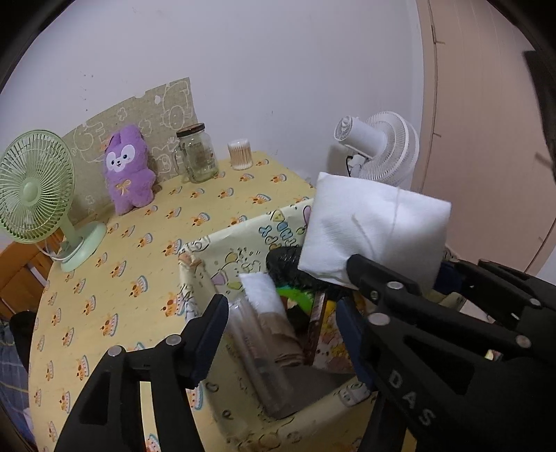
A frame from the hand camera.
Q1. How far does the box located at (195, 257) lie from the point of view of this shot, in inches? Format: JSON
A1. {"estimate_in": 6.5}

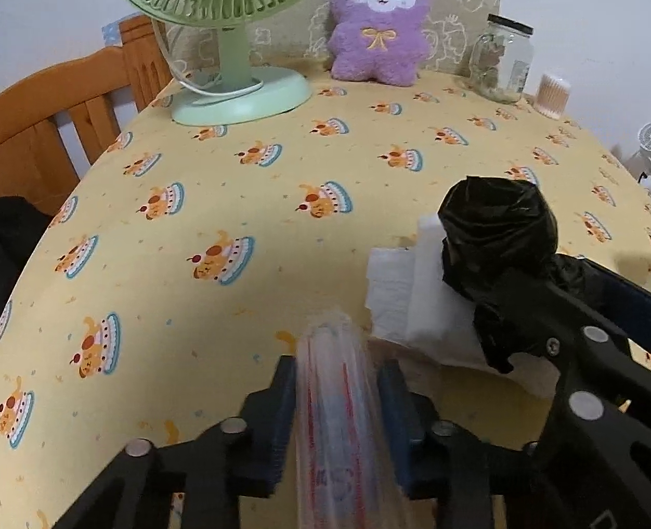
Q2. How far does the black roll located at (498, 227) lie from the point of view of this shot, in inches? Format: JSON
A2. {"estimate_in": 3.5}

